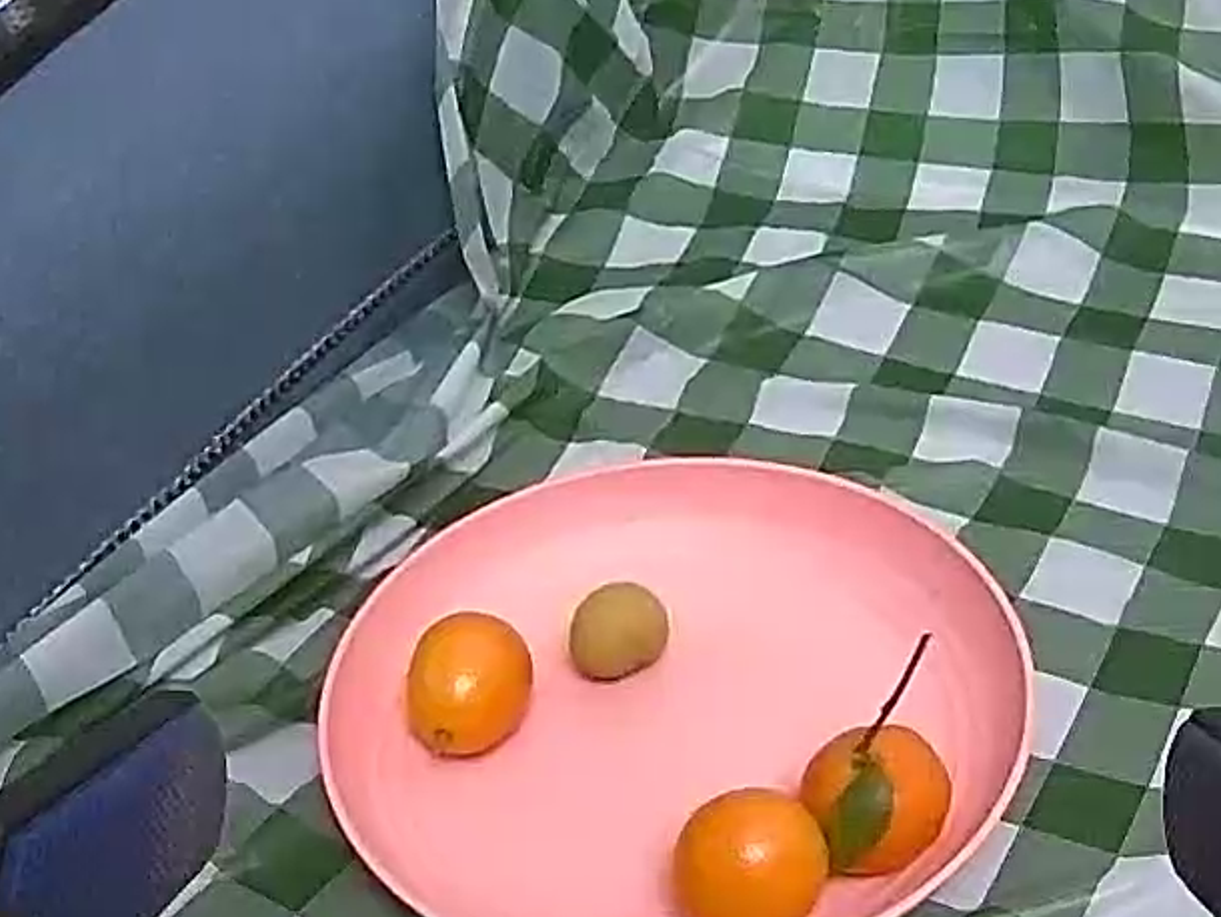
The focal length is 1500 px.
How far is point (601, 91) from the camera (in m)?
0.666
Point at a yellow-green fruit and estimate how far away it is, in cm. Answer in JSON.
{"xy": [617, 633], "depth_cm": 42.3}
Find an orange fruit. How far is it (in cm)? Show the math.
Pixel: (751, 851)
Endpoints: (671, 867), (827, 867)
Apparent span = 827 − 671 = 156 px
Real span ≈ 3.8 cm
Distance from the camera = focal length × real span / apparent span = 1500 × 3.8 / 156 = 36.5 cm
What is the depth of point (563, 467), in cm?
52.7
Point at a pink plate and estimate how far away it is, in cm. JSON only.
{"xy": [795, 579], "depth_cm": 45.7}
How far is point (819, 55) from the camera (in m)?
0.698
